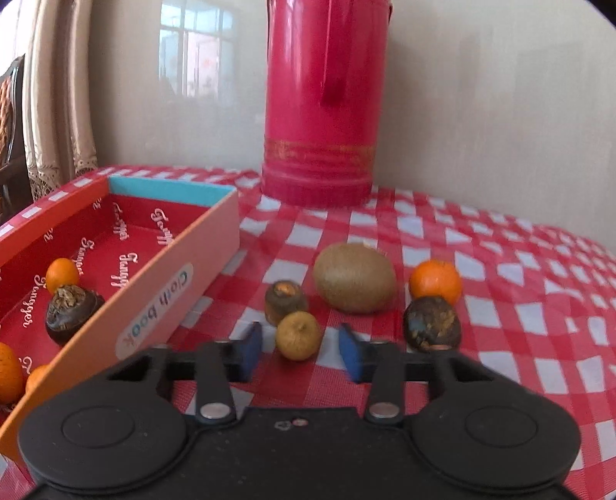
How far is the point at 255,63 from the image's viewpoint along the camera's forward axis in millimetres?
383

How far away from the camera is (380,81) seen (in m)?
0.280

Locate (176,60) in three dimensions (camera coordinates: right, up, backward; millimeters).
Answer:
(-231, 374, -400)

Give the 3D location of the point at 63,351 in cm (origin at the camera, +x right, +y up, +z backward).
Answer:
(-9.2, -3.5, -7.8)

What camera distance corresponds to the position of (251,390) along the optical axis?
0.462ft

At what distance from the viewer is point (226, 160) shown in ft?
1.591

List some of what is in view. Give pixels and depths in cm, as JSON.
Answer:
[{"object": "box", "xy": [176, 269], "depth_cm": 15.6}, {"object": "small yellow-brown fruit", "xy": [298, 335], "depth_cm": 15.0}, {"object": "table", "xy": [500, 307], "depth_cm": 20.1}]

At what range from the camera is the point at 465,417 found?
4.9 centimetres

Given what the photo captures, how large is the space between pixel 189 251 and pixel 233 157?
14.33 inches

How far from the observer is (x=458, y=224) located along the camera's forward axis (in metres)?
0.329

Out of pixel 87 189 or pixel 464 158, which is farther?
pixel 464 158

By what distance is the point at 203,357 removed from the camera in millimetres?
80

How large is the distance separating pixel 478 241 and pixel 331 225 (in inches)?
7.02

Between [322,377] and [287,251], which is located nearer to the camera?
[322,377]

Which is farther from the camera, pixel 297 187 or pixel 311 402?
pixel 297 187

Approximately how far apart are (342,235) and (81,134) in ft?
2.002

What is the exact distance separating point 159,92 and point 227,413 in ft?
1.930

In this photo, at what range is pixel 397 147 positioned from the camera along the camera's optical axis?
0.406 metres
